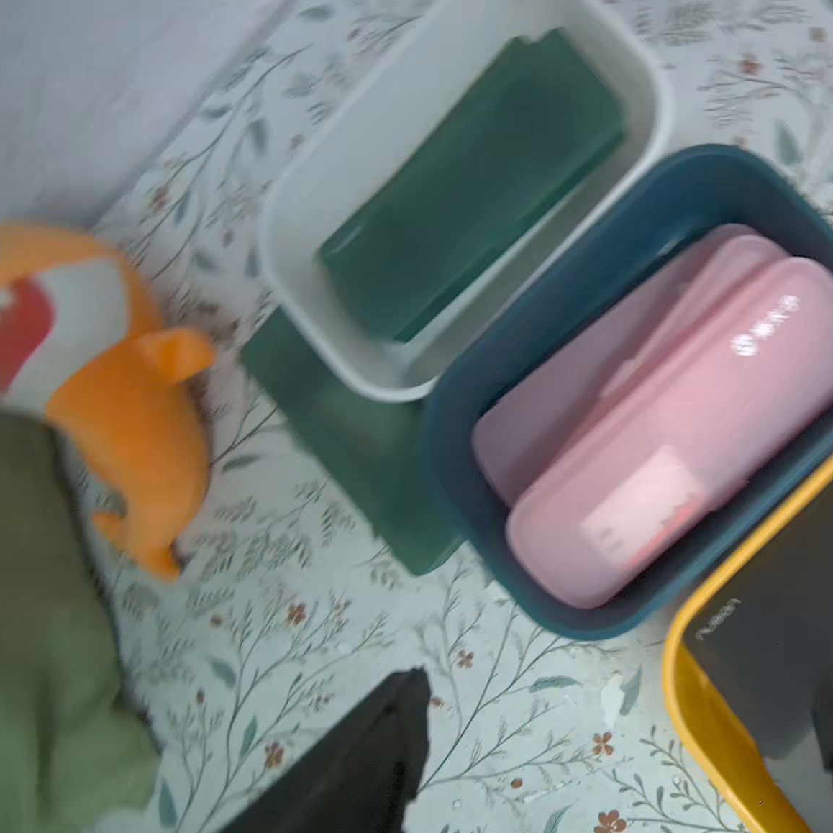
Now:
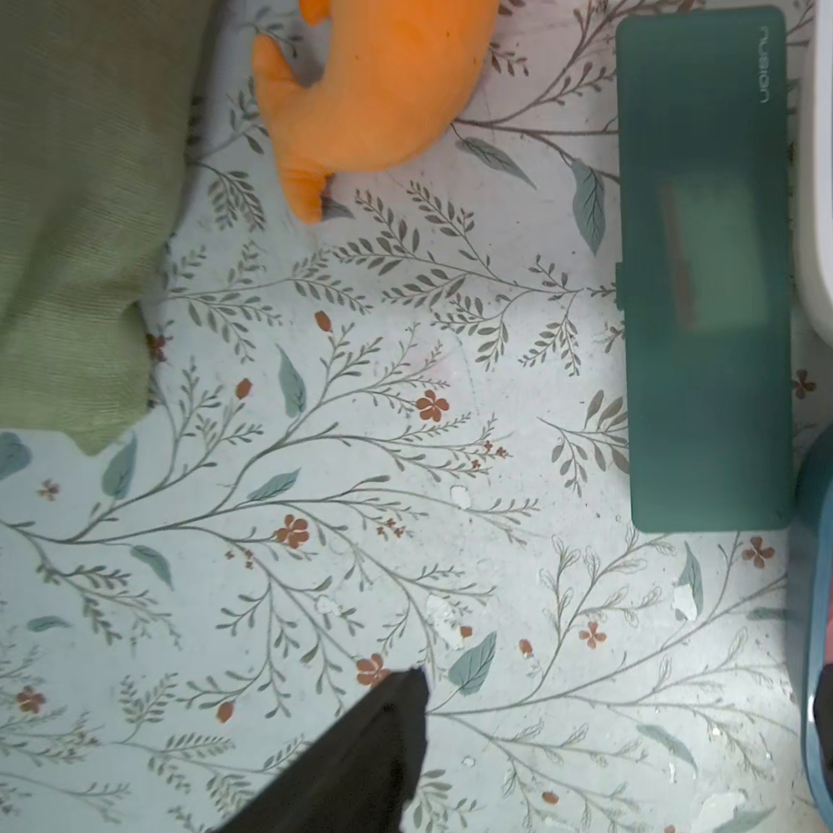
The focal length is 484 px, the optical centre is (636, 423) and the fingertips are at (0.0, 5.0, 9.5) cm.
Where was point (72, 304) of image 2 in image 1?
[77, 725]
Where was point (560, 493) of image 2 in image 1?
[391, 595]
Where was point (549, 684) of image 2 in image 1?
[465, 711]
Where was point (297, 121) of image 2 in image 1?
[133, 535]
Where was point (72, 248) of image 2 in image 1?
[60, 695]
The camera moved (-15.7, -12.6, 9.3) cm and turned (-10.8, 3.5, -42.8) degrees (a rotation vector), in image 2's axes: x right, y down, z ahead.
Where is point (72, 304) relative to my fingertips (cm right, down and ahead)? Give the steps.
In image 1: (77, 725)
Lens distortion: small, but non-square pixels can throw off triangulation
Depth by eye: about 19.3 cm
Right of the camera: about -22.6 cm
Down from the camera: about -4.5 cm
From the fingertips = (right, down, depth) - fingertips = (-22.6, -4.5, 19.3) - (0.0, 5.0, 9.5) = (-22.6, -9.5, 9.8) cm
Between the fingers? no
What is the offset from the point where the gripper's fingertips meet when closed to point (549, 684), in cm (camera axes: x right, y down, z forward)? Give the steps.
In image 1: (465, 711)
Lens distortion: small
Corrected for the turn = (465, 711) rotated by (10.8, -3.5, 42.8) degrees = (329, 422)
Disparity in y = 422 - 684 = -262 px
Pixels from centre = 422 - 423 = -1 px
Depth = (focal length * move down - pixels from centre * move ahead) / disparity = (484 * (-12.6) - (-1) * 9.3) / (-262) = (-6098.4 - (-9.3)) / (-262) = -6089.1 / (-262) = 23.2 cm
Right of the camera: about -4.1 cm
Down from the camera: about 11.8 cm
From the fingertips = (right, down, depth) - fingertips = (-4.1, 11.8, 23.2) - (0.0, 5.0, 9.5) = (-4.1, 6.8, 13.7) cm
Between the fingers? no
